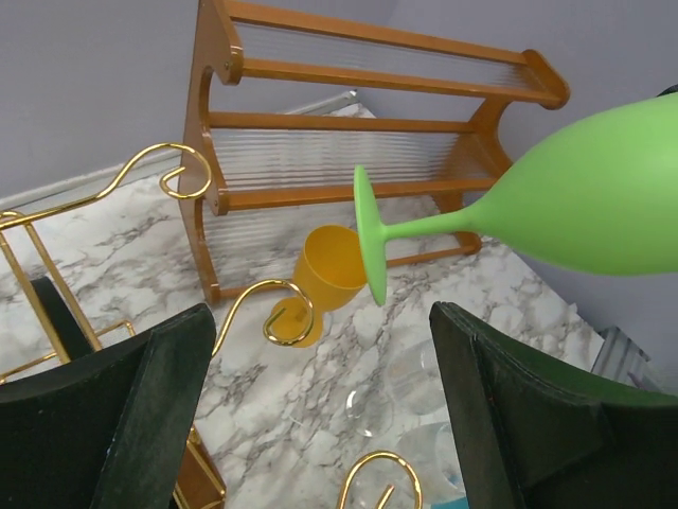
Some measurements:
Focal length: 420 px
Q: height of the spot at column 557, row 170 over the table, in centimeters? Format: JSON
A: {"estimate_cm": 42.4}
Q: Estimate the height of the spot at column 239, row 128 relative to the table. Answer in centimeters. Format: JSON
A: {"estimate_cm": 15.2}
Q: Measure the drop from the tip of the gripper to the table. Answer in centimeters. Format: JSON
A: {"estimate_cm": 38.0}
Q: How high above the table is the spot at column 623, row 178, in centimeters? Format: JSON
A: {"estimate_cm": 43.9}
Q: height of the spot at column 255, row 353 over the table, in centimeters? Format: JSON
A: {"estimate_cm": 0.0}
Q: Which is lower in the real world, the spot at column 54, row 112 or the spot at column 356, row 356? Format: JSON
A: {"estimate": "spot at column 356, row 356"}
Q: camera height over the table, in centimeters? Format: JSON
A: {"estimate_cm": 50.6}
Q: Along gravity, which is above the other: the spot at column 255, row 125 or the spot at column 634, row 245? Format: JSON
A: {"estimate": "spot at column 634, row 245"}
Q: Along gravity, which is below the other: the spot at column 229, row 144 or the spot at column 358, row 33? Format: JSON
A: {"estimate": "spot at column 229, row 144"}
